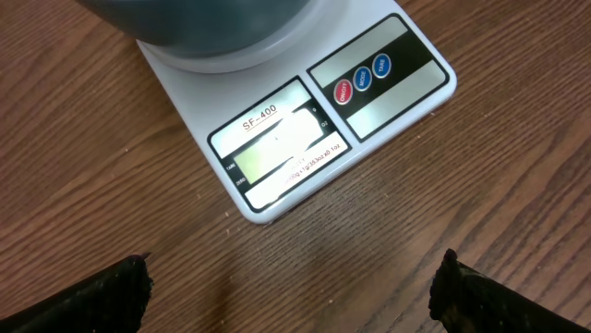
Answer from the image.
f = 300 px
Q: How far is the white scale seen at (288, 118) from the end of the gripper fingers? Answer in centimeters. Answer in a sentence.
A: Measured from the fingertips, the white scale seen at (288, 118) is 10.4cm away.
